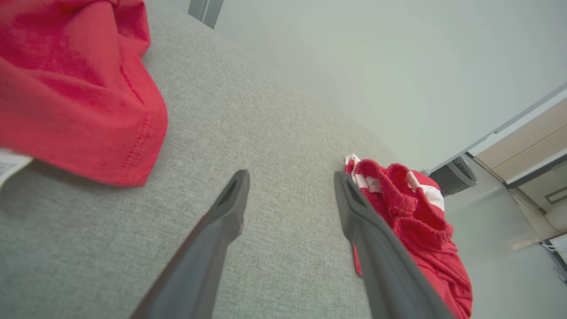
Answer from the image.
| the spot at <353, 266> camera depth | 19.6 cm |
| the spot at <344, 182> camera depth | 9.6 cm |
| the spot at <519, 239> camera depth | 220.3 cm |
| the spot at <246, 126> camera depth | 22.5 cm |
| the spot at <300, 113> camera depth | 30.9 cm |
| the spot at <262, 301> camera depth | 14.0 cm |
